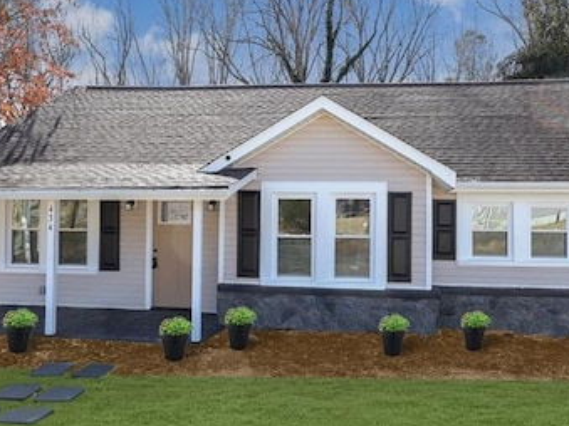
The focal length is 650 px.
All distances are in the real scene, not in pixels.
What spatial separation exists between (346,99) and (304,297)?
6489mm

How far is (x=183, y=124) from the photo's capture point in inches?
581

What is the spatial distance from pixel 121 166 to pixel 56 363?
13.8ft

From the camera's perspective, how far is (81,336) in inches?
422

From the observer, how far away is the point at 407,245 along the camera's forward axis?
11.2 meters

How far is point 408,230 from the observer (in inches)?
440

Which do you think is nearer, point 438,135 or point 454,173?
point 454,173

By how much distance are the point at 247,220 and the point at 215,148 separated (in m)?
2.61

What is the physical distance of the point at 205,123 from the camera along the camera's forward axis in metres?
14.8

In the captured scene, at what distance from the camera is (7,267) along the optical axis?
512 inches

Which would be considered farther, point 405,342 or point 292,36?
point 292,36

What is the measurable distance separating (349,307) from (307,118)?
333 centimetres

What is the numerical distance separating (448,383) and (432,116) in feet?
24.8

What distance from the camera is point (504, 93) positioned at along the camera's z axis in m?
15.6

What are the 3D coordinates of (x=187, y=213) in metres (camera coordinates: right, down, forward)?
(-1.87, 0.01, 12.64)

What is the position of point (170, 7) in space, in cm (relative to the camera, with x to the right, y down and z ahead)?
(-509, -919, 2909)

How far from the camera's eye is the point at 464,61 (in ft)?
96.3

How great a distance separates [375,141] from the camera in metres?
11.2

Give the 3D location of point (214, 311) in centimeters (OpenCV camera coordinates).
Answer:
(-133, 186, 1249)

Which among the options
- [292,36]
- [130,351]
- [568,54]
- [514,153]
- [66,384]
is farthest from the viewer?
[292,36]

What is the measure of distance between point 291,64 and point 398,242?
18895 millimetres

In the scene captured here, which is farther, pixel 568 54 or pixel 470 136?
pixel 568 54

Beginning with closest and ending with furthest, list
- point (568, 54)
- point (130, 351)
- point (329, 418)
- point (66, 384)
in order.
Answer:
1. point (329, 418)
2. point (66, 384)
3. point (130, 351)
4. point (568, 54)
